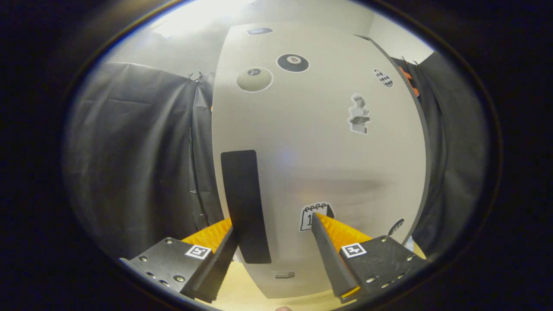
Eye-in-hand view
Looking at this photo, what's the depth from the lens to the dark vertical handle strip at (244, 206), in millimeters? 123
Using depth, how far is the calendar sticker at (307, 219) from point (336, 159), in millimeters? 85
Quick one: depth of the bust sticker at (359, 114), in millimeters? 158
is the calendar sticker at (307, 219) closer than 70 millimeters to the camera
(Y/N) N
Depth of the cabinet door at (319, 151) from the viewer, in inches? 5.9
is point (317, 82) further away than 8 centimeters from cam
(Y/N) Y
